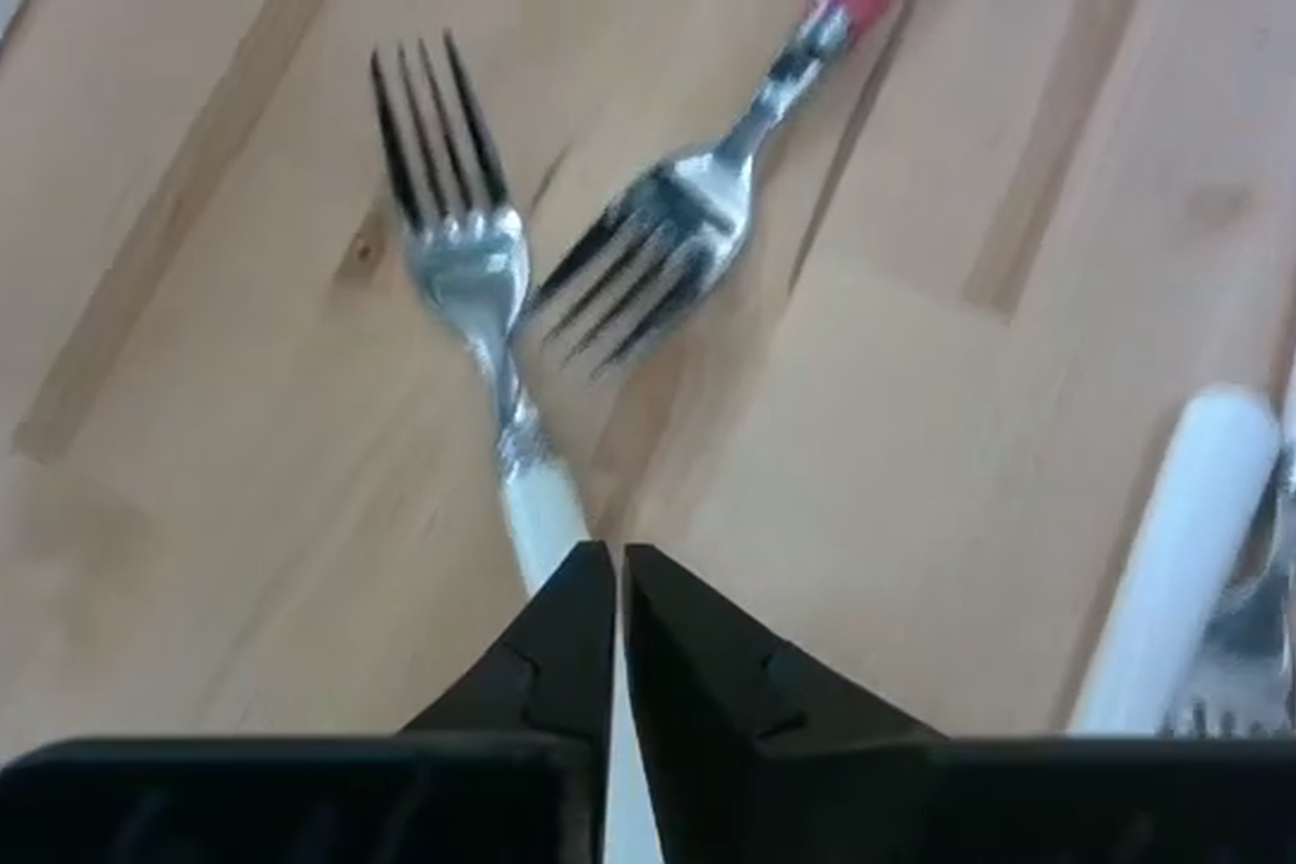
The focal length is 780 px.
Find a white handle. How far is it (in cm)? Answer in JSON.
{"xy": [1220, 457], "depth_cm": 15.0}
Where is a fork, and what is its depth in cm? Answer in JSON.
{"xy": [675, 224], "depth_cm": 16.0}
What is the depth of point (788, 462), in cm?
15.5
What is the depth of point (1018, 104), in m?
0.167
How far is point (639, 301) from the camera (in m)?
0.159
